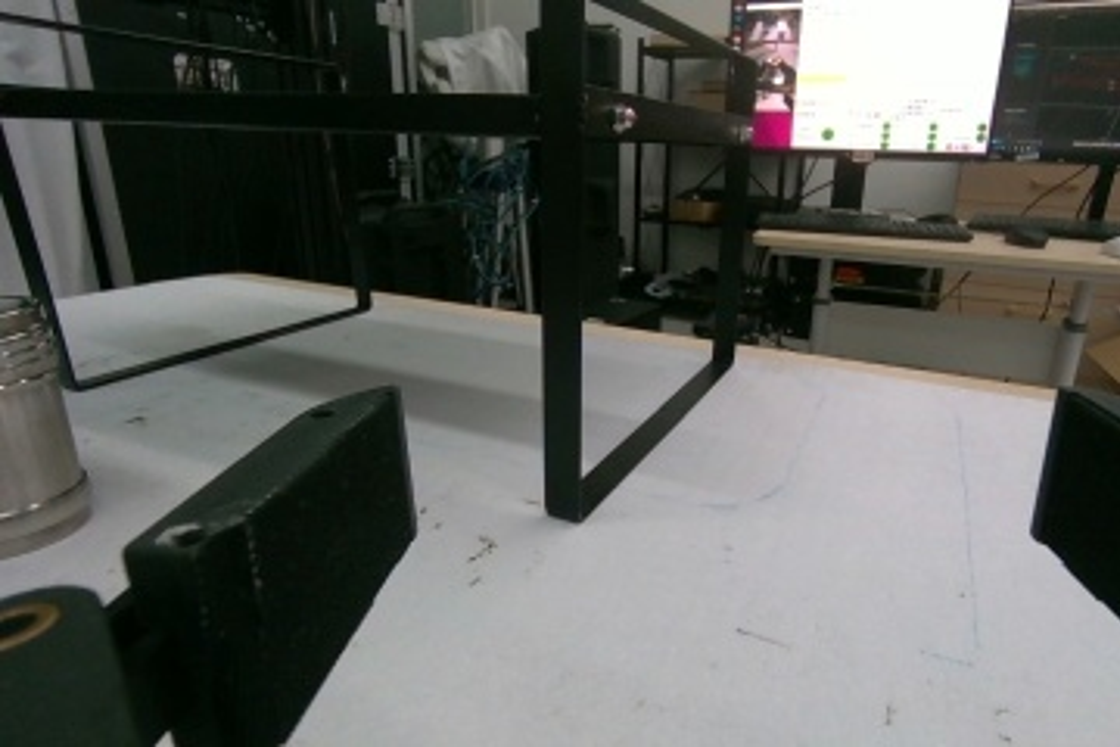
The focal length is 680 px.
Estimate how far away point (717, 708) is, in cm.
17.1
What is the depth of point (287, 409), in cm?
34.1
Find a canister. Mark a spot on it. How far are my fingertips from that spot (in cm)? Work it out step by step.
Where the fingertips would meet: at (712, 412), depth ~ 11.2 cm
Canister: at (32, 421), depth ~ 22.1 cm
Forward = object depth - fingertip depth = 22.1 - 11.2 = 10.9 cm
Right of the fingertips ~ -21.5 cm
Down from the fingertips ~ 1.0 cm
Straight-line distance = sqrt(forward**2 + right**2 + down**2) = sqrt(10.9**2 + (-21.5)**2 + 1.0**2) = 24.1 cm
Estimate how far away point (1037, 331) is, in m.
1.558
